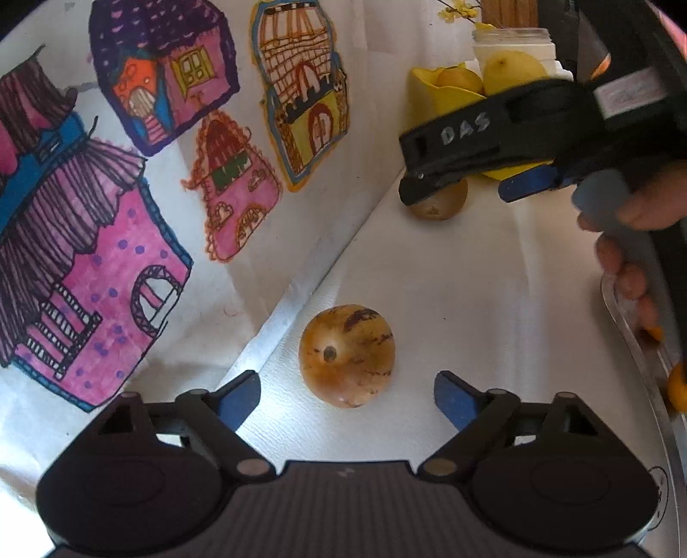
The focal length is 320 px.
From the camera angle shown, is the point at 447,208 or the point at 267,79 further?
the point at 447,208

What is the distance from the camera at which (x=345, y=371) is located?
5.49 inches

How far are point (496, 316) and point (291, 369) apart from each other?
12.9cm

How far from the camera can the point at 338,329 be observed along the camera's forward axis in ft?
0.472

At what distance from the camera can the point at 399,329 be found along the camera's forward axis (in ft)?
0.620

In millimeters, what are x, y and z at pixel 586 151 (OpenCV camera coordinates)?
(100, -61, 94)

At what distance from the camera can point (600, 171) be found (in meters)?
0.104

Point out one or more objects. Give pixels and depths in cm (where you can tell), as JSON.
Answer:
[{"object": "white table", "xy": [451, 275], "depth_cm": 21.2}, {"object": "metal tray", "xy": [636, 344]}]

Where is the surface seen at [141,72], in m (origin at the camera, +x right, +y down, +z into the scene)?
(-0.064, -0.071, 0.065)

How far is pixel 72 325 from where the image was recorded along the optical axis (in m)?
0.073

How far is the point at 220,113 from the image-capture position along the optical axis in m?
0.099

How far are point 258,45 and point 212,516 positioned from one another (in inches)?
6.28

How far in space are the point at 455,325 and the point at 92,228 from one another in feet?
0.613

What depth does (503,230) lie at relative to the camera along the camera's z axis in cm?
23.6

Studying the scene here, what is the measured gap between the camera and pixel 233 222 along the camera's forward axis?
12.2cm

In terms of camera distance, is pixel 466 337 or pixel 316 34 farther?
pixel 466 337

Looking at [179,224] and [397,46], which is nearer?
[179,224]
